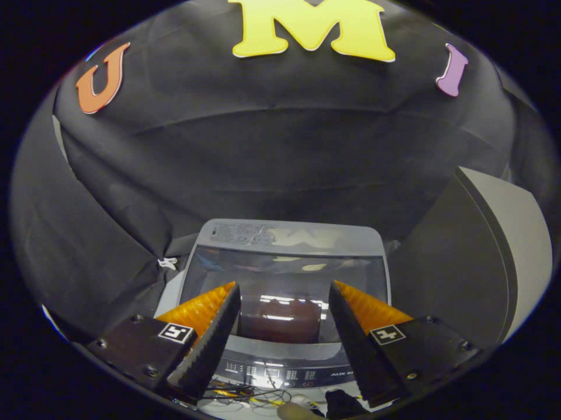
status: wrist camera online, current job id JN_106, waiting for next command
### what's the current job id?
the current job id is JN_106.

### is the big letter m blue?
no, it's yellow

### Tell me how far into the scene the black cloth wall @ <273, 157> sits, measured from the camera. Use cm. Roughly is fine. Tell me briefly.
Looks like 53 centimetres.

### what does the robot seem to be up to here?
it seems to be holding its open gripper near a grey machine with a shiny dark lid, but the exact task isn't clear.

### Depth of the small square marker @ <175, 333> from the viewer (cm)? Roughly is fine. Tell me briefly.
The small square marker @ <175, 333> sits about 6 centimetres away.

### In this picture, how far from the camera is the surface at <214, 125> (cm)? Roughly is fine. Tell me briefly.
43 centimetres from the camera.

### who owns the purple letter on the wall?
i can't tell who owns it from a photo.

